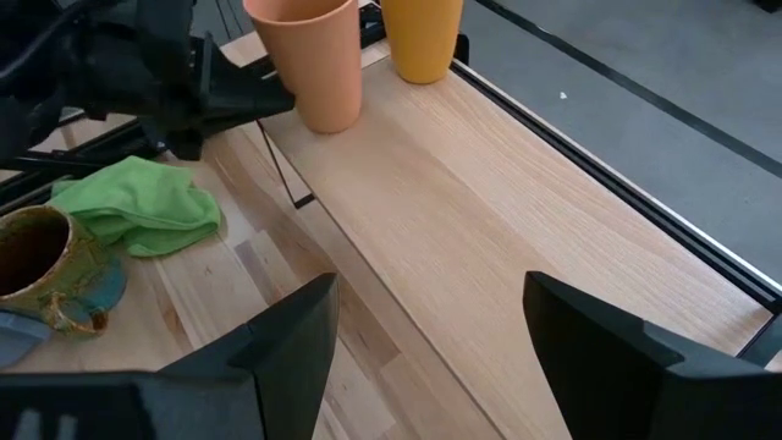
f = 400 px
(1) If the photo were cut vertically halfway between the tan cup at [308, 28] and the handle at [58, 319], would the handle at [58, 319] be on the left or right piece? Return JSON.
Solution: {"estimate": "left"}
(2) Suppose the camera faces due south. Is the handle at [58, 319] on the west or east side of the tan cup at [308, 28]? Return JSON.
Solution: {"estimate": "east"}
